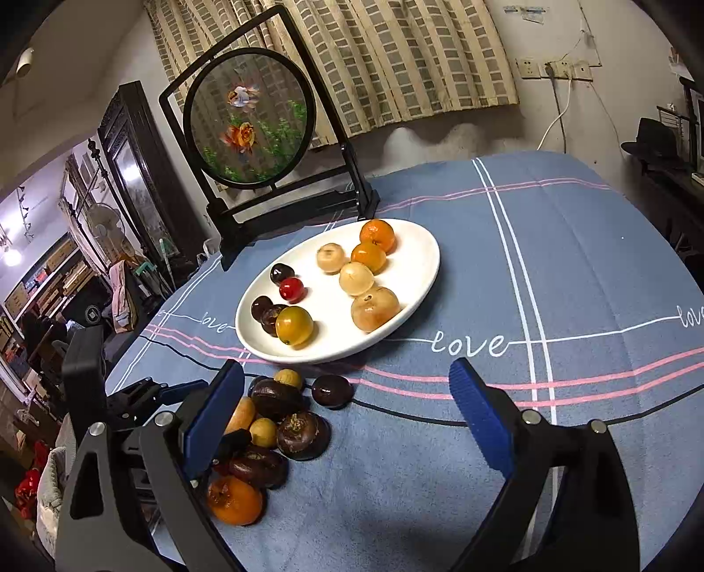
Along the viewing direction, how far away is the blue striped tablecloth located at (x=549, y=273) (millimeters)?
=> 208
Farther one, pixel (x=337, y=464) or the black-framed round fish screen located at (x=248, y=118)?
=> black-framed round fish screen located at (x=248, y=118)
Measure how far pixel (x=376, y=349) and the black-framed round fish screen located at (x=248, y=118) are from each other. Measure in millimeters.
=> 465
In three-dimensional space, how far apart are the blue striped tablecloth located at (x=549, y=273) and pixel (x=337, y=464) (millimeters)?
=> 250
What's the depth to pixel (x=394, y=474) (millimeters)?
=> 146
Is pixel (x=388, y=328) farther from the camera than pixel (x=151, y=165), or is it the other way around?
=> pixel (x=151, y=165)
